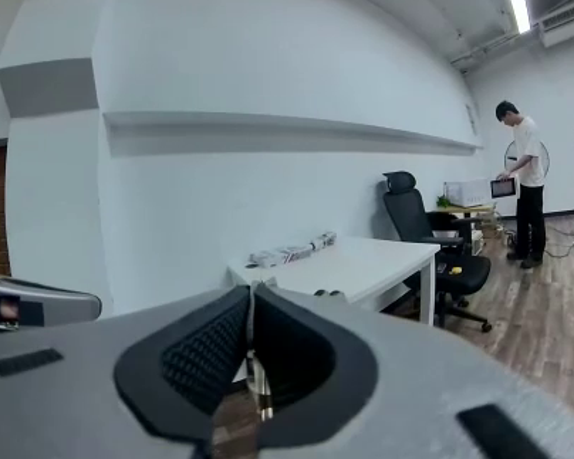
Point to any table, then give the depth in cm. <363, 265>, 89cm
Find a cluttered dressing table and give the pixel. can't see any cluttered dressing table
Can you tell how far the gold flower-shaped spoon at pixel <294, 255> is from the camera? no gold flower-shaped spoon in view
